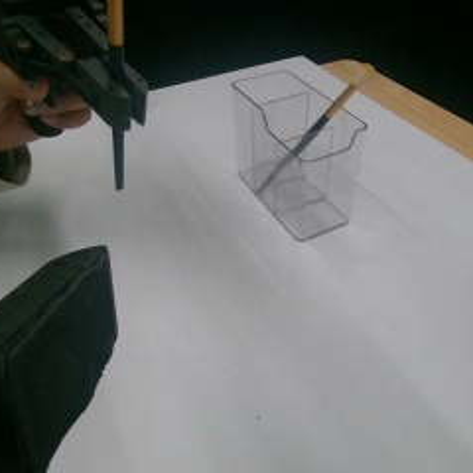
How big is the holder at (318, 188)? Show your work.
Actual size ≈ 15.6 cm
Opposite edges: (296, 76), (308, 239)
Size in pixels = √((308 - 296)² + (239 - 76)²) = 163 px
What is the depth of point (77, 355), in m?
0.07
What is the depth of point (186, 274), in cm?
36.0
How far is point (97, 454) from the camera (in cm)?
25.6
